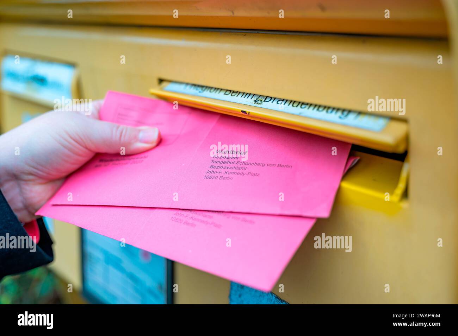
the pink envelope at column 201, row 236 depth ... 0.430 m
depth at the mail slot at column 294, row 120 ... 0.437 m
